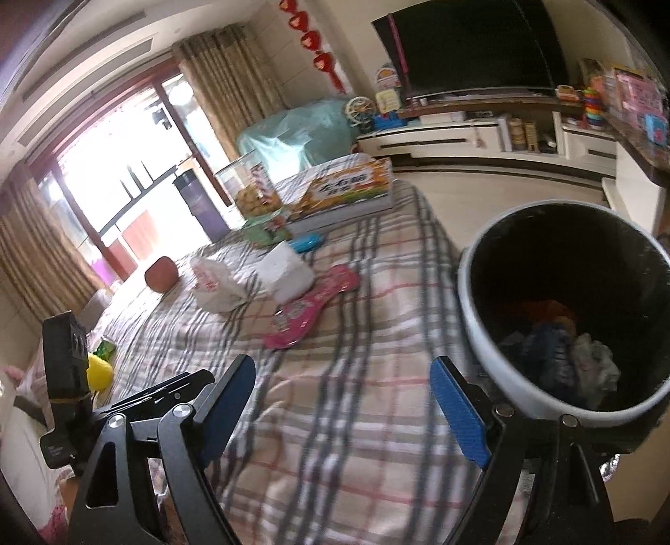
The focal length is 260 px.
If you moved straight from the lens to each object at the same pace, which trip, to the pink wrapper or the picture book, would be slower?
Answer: the picture book
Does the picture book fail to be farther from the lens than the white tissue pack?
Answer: no
